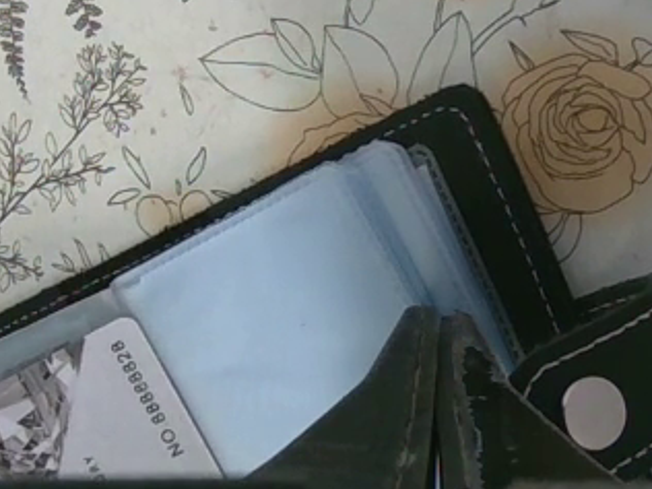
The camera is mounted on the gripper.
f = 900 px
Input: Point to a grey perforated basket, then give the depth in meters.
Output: Grey perforated basket not visible
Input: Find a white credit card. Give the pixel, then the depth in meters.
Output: [89, 419], 0.185 m
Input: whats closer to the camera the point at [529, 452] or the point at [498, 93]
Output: The point at [529, 452]
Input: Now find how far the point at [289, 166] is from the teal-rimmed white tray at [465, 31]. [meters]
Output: Not in this picture
